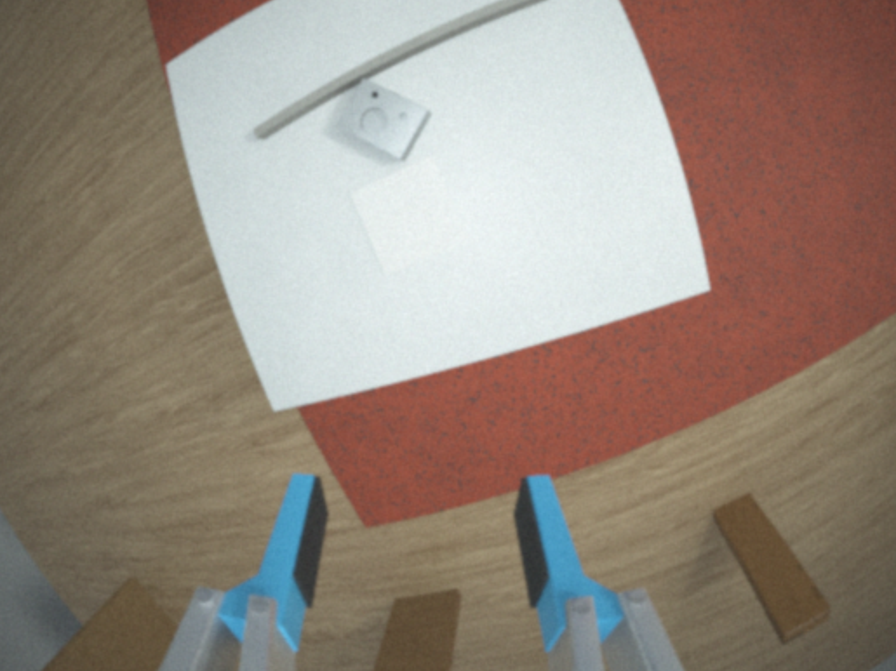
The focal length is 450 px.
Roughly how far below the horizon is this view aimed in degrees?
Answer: 73
